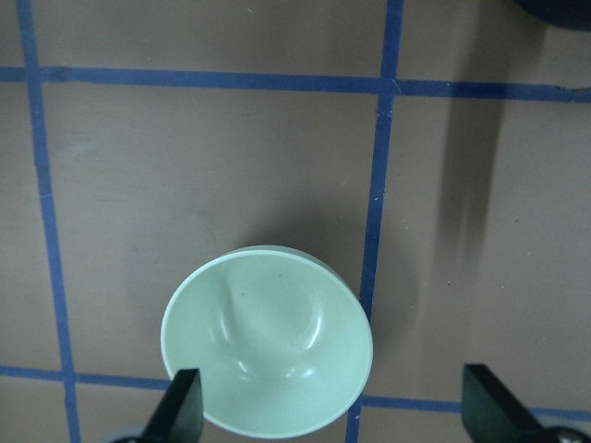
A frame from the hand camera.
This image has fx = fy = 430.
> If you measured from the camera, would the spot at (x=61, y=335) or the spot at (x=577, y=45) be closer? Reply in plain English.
The spot at (x=577, y=45).
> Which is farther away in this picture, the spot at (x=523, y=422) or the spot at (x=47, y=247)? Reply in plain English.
The spot at (x=47, y=247) is more distant.
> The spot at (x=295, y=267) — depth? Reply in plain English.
I'd estimate 30.6 centimetres.
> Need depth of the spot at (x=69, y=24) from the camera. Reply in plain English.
The camera is 27.8 centimetres from the spot at (x=69, y=24).
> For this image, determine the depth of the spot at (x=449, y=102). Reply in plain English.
27.3 centimetres.
